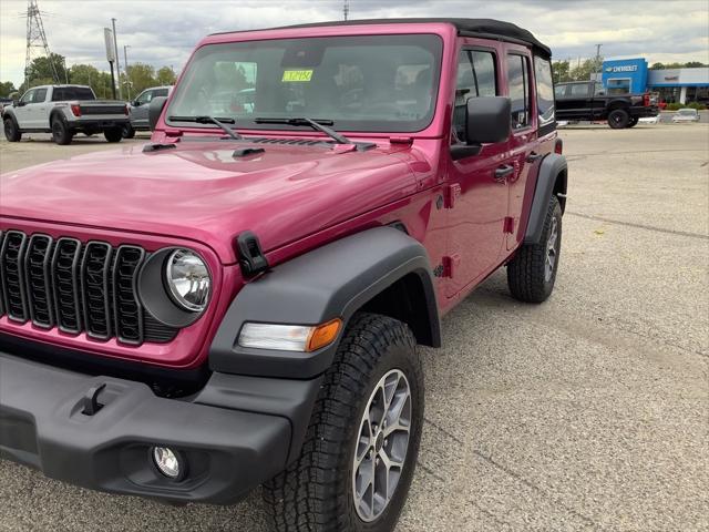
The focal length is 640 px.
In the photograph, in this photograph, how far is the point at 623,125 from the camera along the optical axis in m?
27.6

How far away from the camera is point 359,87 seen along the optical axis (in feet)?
10.2

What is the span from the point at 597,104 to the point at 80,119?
2008 centimetres

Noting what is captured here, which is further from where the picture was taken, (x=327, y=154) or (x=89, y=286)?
(x=327, y=154)

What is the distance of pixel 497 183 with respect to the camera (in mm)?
3621

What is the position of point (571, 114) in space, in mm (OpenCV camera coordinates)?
(9179, -6409, 27219)

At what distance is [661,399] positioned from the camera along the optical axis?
341 cm

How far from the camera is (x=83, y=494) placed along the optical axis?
99.7 inches

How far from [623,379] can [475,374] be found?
2.72ft

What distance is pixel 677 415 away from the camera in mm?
3246

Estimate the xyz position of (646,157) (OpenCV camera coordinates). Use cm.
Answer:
(712, -264, 1567)

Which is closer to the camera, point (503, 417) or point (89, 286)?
point (89, 286)

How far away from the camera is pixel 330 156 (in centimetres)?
271

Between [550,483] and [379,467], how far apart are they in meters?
0.85

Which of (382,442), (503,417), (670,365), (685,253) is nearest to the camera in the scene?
(382,442)

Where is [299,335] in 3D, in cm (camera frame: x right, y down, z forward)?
(-15, 19, 176)

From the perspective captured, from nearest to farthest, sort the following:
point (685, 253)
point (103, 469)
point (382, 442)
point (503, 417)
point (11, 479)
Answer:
point (103, 469) → point (382, 442) → point (11, 479) → point (503, 417) → point (685, 253)

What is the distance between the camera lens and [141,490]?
1729mm

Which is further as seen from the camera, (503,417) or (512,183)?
(512,183)

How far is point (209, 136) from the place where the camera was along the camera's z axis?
128 inches

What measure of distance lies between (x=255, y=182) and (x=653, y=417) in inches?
92.2

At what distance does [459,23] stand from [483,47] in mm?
352

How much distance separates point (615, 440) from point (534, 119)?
2.36 m
